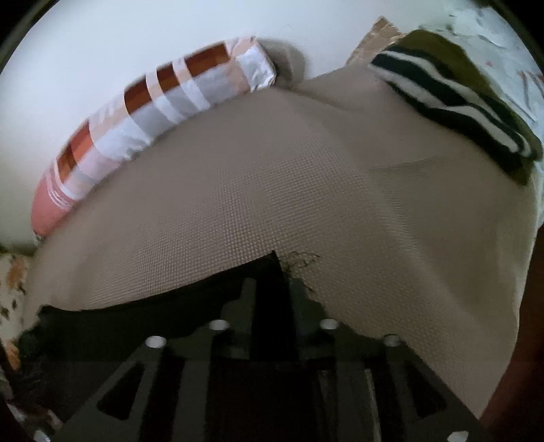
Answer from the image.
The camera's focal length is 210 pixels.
The depth of the spot at pixel (217, 71) is 30.1 centimetres.
The spot at pixel (316, 296) and the spot at pixel (300, 129) differ in depth, and the closer of them is the spot at pixel (316, 296).
From where the picture was taken, the spot at pixel (331, 243) is about 15.4 centimetres away.
From the look of it, the spot at pixel (405, 190) is 16.2 centimetres from the camera.
The spot at pixel (171, 210) lies at roughly 23.2 centimetres from the camera.
Along the camera's viewing axis, the spot at pixel (149, 228) is 22.8 centimetres out.
A straight line from the spot at pixel (217, 71) to the spot at pixel (300, 129) would be 22.6 centimetres long.
